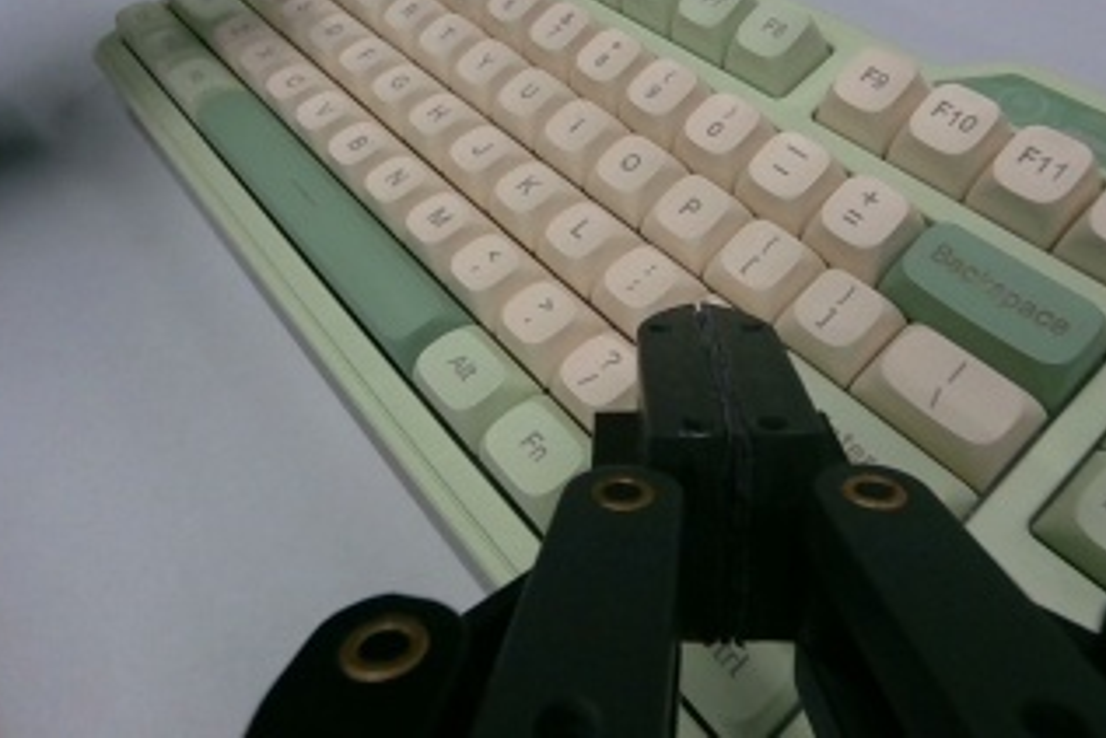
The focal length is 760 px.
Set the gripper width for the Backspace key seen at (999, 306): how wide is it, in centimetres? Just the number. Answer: 1.8
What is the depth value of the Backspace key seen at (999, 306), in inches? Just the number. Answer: 5.0
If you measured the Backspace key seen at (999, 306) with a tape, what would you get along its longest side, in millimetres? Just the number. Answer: 35
